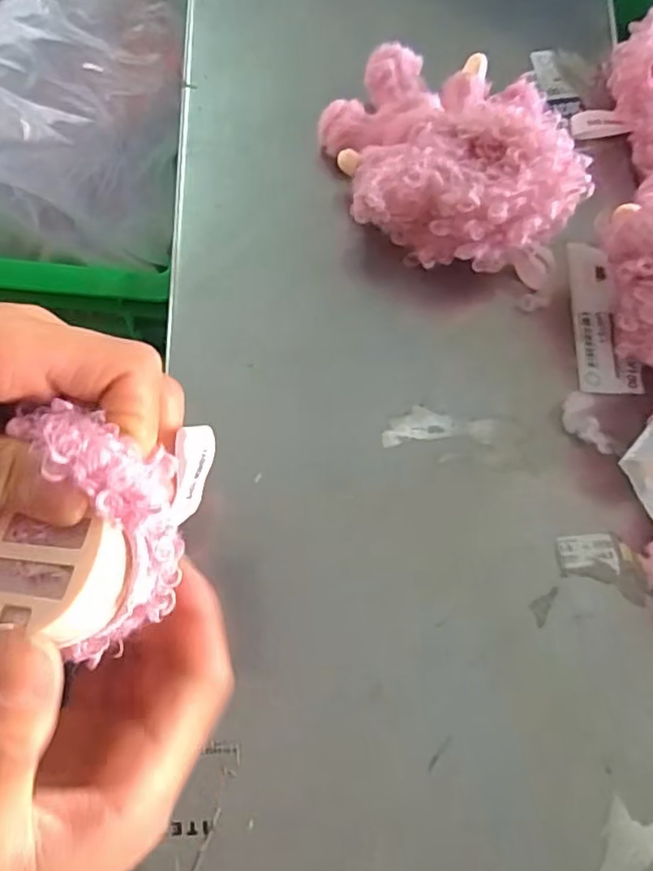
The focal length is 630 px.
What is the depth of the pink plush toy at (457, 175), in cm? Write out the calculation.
Opposite edges: (325, 108), (576, 210)
Actual size ~ 12.9 cm
Size in pixels = sqrt((576 - 325)**2 + (210 - 108)**2) = 271 px
Distance from the camera = focal length * actual size / size in pixels = 630 * 12.9 / 271 = 30.0 cm
